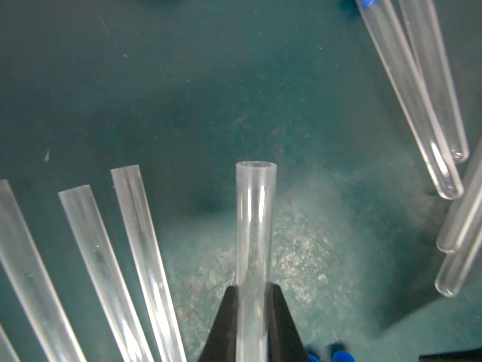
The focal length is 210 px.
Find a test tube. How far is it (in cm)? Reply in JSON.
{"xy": [378, 14], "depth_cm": 13.9}
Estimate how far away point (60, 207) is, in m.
0.130
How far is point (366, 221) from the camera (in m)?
0.152
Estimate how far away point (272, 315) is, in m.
0.072
